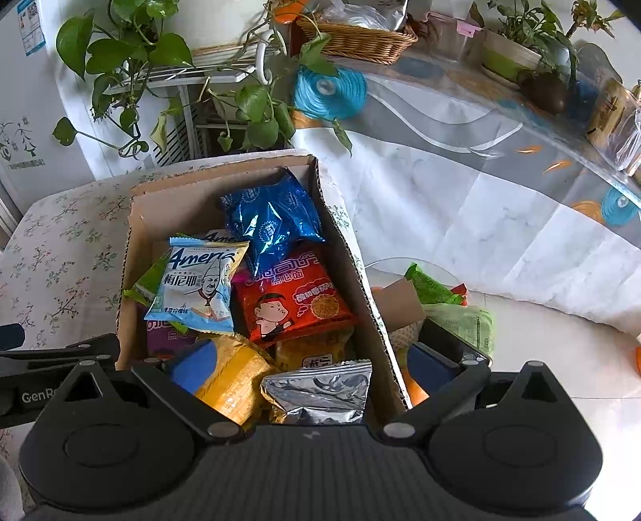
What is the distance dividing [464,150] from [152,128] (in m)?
0.60

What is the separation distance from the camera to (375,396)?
0.21 metres

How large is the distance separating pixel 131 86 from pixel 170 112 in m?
0.08

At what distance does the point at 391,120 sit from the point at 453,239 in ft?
0.89

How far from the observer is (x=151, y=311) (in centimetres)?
19.0

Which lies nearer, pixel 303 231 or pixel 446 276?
pixel 303 231

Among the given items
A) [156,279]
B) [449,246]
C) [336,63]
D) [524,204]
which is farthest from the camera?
[449,246]

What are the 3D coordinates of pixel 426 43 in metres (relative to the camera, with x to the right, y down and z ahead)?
(0.245, -0.491, 0.460)

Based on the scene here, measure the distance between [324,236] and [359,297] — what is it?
0.08 metres

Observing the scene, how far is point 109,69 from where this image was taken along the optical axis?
22.5cm

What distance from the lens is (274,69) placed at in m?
0.34

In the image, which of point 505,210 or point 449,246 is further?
point 449,246

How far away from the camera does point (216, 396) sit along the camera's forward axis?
163mm

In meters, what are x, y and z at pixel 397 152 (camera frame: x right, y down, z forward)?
(0.134, -0.188, 0.424)

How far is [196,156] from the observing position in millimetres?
644

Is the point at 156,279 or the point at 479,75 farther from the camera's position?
the point at 479,75

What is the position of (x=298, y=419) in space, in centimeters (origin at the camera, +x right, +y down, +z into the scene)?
(-0.8, 9.0, 16.9)

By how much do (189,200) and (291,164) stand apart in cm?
11.0

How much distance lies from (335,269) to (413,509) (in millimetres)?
227

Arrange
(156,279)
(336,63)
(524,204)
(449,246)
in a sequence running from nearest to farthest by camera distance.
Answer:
(156,279), (336,63), (524,204), (449,246)

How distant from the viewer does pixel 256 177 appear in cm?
28.2

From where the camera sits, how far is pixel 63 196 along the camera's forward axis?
1.297 ft

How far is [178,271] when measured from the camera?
208 millimetres
